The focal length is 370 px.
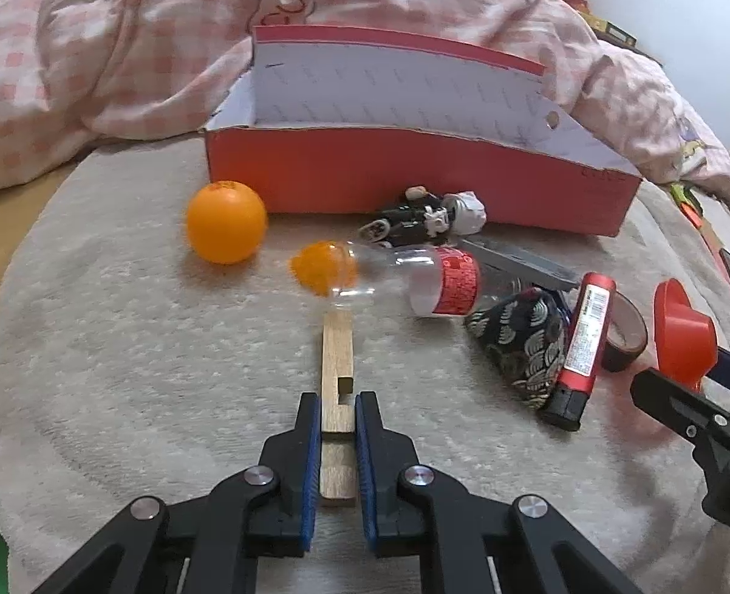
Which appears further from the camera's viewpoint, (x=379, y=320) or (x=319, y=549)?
(x=379, y=320)

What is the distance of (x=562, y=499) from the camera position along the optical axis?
116mm

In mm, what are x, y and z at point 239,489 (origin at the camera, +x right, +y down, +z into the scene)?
(-26, 41, 69)

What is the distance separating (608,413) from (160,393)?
199 millimetres

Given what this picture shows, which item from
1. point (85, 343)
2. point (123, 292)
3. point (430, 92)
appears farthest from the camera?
point (430, 92)

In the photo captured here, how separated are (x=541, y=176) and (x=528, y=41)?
22.9 cm

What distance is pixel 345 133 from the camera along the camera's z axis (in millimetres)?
168

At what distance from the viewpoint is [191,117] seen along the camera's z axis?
0.870ft

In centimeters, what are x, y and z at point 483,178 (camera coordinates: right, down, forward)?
(6.7, -6.6, 19.4)

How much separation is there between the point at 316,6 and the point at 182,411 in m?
0.347

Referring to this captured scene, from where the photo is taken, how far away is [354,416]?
0.403ft

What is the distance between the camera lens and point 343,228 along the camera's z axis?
8.11 inches

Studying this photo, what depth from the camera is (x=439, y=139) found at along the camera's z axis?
17.4 cm

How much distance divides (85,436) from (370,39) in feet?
1.107

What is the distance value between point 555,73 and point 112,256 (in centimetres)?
42.8

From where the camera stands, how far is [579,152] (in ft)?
0.884

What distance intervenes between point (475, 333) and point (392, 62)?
256 mm

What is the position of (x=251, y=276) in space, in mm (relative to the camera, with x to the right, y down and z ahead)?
(-54, -10, 172)

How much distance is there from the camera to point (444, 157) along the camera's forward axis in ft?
0.599

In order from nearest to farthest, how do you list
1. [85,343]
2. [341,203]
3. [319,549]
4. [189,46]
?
[319,549]
[85,343]
[341,203]
[189,46]

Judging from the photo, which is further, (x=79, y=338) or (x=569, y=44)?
(x=569, y=44)

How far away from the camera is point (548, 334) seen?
13.0cm
